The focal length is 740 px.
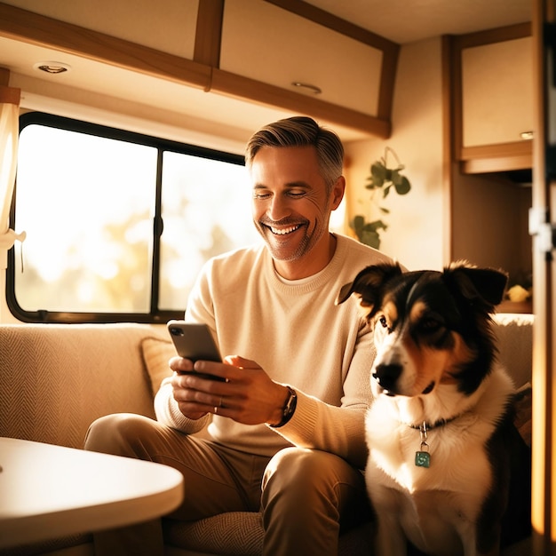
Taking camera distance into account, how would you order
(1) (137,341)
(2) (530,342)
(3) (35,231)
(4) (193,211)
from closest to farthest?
(2) (530,342) → (1) (137,341) → (3) (35,231) → (4) (193,211)

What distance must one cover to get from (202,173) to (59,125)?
2.92 feet

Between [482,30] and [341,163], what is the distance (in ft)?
7.13

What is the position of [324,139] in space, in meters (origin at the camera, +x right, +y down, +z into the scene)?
(0.13, -0.40, 2.13)

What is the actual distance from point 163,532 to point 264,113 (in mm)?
2344

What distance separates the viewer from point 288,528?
4.92ft

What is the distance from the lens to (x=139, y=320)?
361 centimetres

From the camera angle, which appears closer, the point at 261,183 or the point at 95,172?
the point at 261,183

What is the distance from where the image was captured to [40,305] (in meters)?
3.23

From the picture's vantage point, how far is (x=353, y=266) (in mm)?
2076

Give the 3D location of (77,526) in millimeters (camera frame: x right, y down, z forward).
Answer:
(-253, 313, 939)

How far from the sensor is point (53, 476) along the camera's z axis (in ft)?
3.71

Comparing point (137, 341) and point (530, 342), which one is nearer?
point (530, 342)

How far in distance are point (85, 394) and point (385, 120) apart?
2.58 metres

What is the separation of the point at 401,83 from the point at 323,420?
2.99 m

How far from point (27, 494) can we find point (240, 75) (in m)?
2.69

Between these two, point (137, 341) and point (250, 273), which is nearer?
point (250, 273)

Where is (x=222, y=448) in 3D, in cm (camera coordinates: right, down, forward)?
(-15, 46, 202)

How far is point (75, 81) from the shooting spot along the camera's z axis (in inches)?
125

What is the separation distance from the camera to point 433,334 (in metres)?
1.59

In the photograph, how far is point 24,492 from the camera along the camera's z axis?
103 centimetres

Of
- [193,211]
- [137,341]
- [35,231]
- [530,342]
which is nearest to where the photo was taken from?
[530,342]

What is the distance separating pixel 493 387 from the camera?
166 cm
